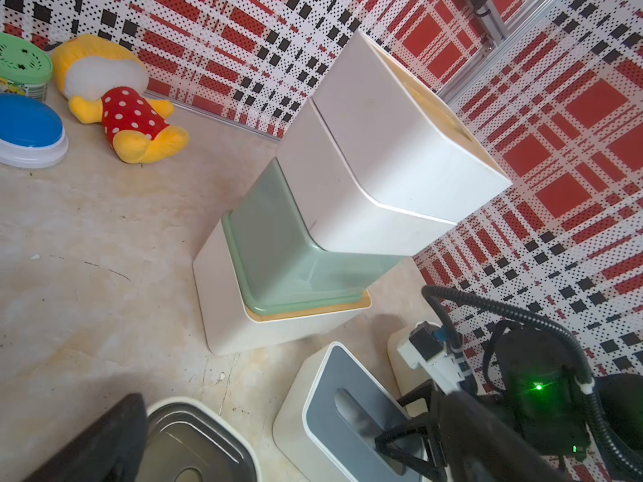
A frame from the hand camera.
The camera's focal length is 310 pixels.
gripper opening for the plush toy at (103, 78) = 114 mm.
